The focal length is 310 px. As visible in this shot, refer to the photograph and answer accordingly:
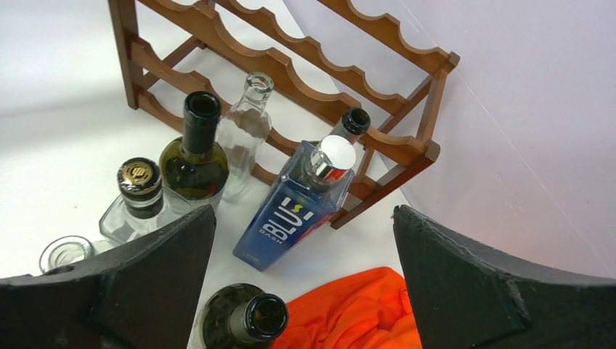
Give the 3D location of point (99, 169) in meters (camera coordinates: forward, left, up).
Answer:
(0.480, 0.320, 0.009)

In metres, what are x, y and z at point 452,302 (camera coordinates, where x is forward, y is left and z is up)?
(0.090, -0.042, -0.037)

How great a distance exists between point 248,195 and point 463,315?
0.486m

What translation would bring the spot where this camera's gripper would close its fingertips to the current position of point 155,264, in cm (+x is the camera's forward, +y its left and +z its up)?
(-5.9, 4.2, -0.9)

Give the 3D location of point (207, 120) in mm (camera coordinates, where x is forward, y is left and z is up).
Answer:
(255, 81, 45)

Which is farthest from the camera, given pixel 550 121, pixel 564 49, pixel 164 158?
pixel 550 121

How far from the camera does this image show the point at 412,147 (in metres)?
0.366

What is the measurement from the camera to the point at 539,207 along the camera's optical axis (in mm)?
480

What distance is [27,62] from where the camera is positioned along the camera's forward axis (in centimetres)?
51.5

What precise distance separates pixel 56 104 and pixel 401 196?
65.1 centimetres

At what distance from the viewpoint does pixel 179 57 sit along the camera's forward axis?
588 millimetres

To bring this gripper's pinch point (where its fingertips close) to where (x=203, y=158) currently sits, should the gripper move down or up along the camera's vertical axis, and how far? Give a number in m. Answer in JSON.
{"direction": "up", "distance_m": 0.034}

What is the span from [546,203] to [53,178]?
0.733 metres

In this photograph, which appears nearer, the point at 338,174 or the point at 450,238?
the point at 450,238

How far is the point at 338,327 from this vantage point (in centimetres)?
45.6

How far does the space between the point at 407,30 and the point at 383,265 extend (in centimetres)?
43.5

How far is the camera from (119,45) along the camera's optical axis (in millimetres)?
426

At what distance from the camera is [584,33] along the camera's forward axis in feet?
1.257

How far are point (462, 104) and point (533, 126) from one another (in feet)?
0.374

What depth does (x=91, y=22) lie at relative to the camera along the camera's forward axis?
1.942 ft

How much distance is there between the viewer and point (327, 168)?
0.842 feet

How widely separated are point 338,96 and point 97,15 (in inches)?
21.60

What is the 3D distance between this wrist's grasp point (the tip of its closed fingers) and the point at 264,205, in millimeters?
179

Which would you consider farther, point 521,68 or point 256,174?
point 256,174

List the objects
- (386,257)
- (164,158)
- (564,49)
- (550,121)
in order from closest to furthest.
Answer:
(164,158) < (564,49) < (550,121) < (386,257)

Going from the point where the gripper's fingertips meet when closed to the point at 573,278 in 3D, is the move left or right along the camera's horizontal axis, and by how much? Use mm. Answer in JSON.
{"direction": "right", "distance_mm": 58}

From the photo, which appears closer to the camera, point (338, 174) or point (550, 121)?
point (338, 174)
